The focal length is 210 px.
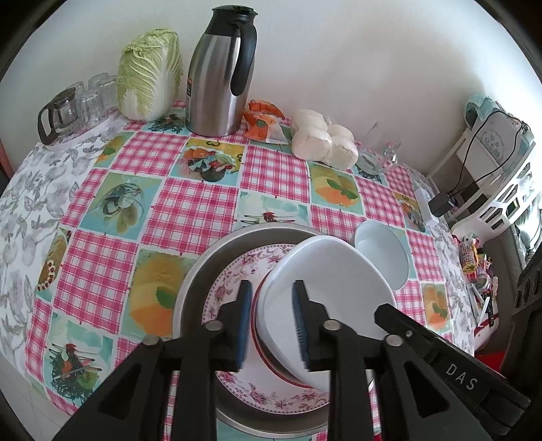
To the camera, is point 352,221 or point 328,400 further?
point 352,221

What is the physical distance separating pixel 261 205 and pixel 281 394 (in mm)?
261

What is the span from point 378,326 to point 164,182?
0.339m

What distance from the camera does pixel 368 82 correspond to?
0.413 m

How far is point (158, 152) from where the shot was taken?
322mm

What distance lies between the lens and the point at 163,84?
291mm

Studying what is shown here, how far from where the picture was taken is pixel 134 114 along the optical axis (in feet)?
1.041

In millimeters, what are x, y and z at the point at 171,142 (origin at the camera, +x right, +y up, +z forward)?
(-192, 176, 344)

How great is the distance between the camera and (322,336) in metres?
0.075

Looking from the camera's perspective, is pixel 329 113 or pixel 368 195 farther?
pixel 329 113

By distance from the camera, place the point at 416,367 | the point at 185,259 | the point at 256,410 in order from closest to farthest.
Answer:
the point at 416,367
the point at 256,410
the point at 185,259

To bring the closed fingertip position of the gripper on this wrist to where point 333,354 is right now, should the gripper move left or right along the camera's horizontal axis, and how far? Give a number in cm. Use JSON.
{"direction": "right", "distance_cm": 2.4}

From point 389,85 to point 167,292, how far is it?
696 millimetres

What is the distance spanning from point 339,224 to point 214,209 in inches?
8.29

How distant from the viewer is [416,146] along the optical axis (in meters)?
0.558

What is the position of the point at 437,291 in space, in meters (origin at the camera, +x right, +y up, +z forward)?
(0.378, -0.130, 0.342)

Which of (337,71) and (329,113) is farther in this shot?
(329,113)

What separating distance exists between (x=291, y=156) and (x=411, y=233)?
0.326 metres

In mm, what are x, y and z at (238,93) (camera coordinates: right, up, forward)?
(-51, 225, 279)

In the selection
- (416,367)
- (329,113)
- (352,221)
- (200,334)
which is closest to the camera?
(416,367)

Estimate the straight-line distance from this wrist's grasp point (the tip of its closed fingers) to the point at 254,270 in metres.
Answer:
0.095

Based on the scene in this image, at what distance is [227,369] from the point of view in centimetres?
6.7

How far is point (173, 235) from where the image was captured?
0.259 meters

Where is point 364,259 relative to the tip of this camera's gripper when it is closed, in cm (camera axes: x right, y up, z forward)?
(7.9, 1.3, 3.0)

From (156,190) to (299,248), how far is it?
255mm

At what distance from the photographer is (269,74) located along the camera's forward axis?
1.383 feet

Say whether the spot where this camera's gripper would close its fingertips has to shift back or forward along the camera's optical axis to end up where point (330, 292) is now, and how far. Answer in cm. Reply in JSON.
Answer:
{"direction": "forward", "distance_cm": 4.6}
